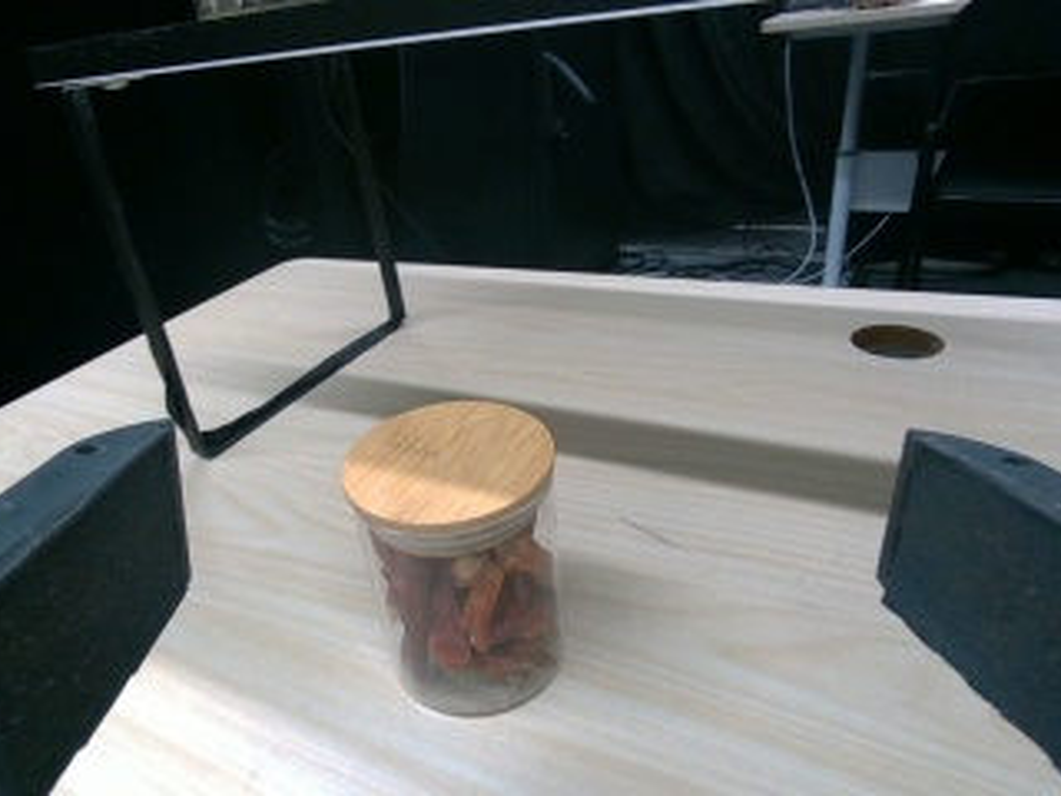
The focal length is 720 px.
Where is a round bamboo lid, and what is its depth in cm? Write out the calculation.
Pixel: (445, 469)
Edges: (346, 467), (552, 467)
Apparent span = 552 - 346 = 206 px
Physical span: about 6.5 cm
Depth = focal length * physical span / apparent span = 720 * 6.5 / 206 = 22.7 cm
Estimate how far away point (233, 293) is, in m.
0.678
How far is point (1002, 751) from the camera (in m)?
0.209
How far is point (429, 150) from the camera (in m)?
1.797
